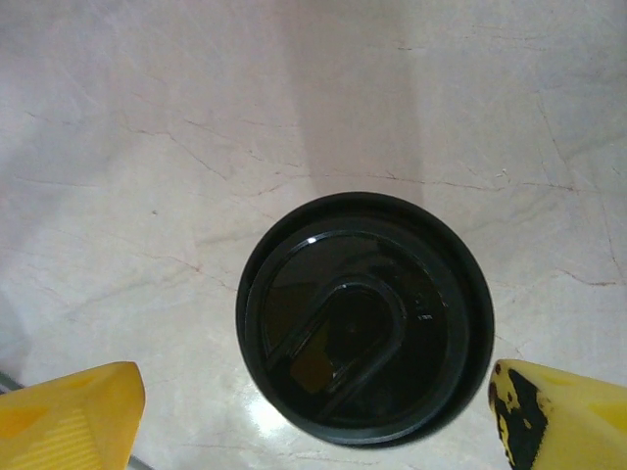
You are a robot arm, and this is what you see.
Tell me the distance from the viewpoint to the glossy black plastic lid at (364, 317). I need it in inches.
Roughly 4.7 in.
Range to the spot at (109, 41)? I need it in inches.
Maybe 11.7 in.
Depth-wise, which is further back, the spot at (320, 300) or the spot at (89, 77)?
The spot at (89, 77) is the farther one.
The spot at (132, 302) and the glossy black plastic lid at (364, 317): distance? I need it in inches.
Around 8.9 in.
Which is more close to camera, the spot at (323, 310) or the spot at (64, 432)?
The spot at (64, 432) sits closer.
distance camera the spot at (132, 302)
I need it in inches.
Roughly 11.3 in from the viewpoint.
